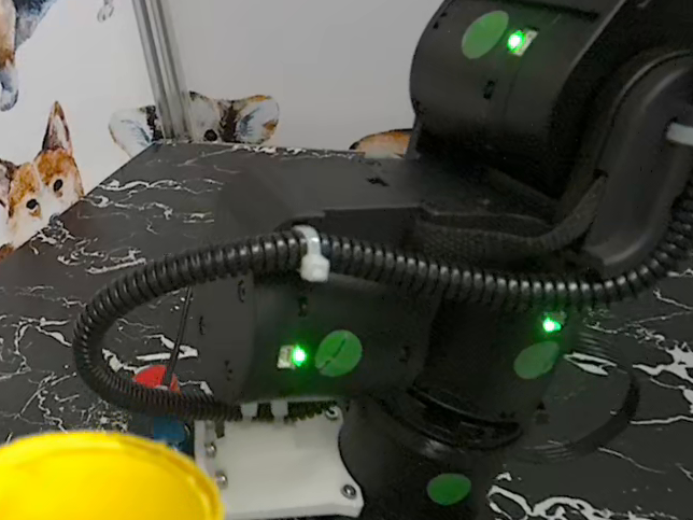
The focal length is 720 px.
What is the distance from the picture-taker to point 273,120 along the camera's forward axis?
0.972 metres

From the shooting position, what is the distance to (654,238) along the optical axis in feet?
0.735

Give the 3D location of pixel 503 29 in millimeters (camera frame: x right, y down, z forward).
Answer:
(42, -64, 243)

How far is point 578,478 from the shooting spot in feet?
1.575

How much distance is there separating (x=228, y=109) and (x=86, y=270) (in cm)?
36.3

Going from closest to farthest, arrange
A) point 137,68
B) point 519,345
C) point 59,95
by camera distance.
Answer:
point 519,345 < point 59,95 < point 137,68

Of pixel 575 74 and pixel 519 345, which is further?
pixel 519 345

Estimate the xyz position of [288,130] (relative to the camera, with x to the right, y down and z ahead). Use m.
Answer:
(-0.080, -0.158, 0.970)

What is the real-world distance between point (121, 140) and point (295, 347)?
80.3 cm

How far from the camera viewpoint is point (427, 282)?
0.701 ft

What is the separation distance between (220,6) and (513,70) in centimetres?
75.9

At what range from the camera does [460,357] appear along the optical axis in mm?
244

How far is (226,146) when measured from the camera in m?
0.920

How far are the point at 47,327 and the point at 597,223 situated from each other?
0.530 m

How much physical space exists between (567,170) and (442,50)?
0.185 feet

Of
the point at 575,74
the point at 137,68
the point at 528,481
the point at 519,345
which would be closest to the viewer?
the point at 575,74

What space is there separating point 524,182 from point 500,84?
0.028 m

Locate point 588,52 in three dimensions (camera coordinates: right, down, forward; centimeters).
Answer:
(5.7, -5.1, 21.9)

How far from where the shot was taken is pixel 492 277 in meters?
0.219

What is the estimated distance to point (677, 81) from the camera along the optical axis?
217 mm

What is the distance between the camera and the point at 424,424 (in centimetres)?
25.6

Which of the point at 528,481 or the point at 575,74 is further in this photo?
the point at 528,481
